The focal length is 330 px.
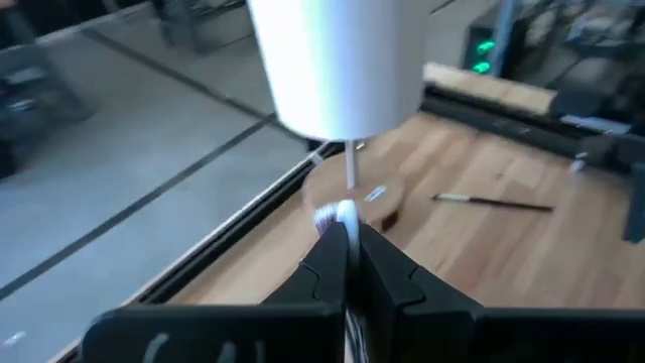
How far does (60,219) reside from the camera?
1806 mm

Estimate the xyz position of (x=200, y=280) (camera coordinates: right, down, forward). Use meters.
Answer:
(-0.158, 0.121, 0.412)

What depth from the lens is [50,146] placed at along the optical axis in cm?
235.6

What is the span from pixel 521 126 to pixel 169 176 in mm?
1915

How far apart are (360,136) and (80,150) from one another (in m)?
2.64

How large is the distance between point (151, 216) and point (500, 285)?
180.0 centimetres

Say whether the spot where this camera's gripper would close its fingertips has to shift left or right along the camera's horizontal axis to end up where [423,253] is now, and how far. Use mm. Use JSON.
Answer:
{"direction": "right", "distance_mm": 113}

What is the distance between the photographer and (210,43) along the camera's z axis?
3.46 meters

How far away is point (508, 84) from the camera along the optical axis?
0.66m

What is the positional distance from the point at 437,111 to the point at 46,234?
2.08 meters

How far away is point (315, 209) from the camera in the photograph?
436mm

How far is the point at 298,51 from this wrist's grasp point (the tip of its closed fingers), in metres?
0.20

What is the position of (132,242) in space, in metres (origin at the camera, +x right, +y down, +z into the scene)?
(-0.976, 0.289, 1.643)

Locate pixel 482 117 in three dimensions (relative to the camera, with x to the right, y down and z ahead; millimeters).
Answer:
(281, -121, 580)

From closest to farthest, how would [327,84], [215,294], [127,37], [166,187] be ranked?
[327,84], [215,294], [166,187], [127,37]

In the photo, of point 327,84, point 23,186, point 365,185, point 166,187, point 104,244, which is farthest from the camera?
point 23,186

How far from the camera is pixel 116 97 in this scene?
9.206 feet

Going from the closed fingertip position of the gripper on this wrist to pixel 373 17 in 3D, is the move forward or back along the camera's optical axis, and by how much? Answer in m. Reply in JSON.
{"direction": "forward", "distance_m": 0.132}

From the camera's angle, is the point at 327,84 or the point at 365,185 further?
the point at 365,185

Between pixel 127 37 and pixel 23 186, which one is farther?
pixel 127 37

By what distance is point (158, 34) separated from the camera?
383.2 centimetres

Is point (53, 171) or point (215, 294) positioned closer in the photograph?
point (215, 294)

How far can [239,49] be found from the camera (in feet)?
10.77

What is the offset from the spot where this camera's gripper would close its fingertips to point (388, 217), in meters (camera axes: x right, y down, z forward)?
(0.073, 0.023, 0.317)

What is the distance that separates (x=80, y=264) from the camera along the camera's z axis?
1.57 metres

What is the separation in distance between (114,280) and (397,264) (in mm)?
1782

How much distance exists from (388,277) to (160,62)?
384.3 centimetres
